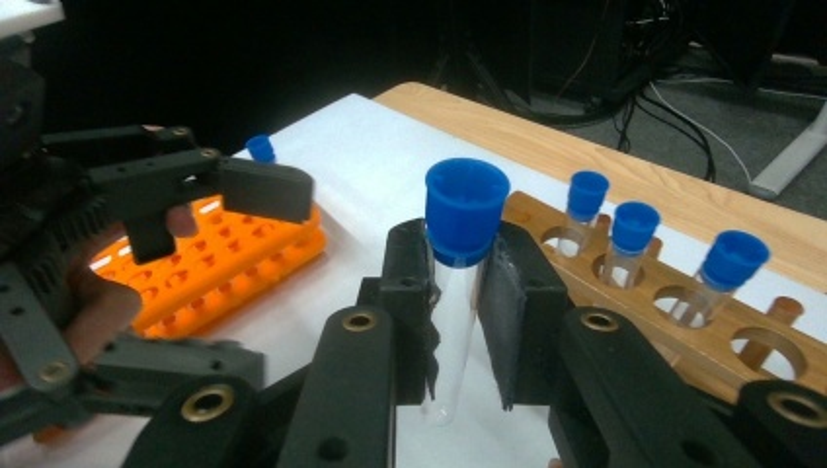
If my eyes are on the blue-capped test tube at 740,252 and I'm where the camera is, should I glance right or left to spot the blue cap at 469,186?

left

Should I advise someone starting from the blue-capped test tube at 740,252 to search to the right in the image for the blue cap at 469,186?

no

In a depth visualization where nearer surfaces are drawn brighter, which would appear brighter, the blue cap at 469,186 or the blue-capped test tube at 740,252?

the blue cap

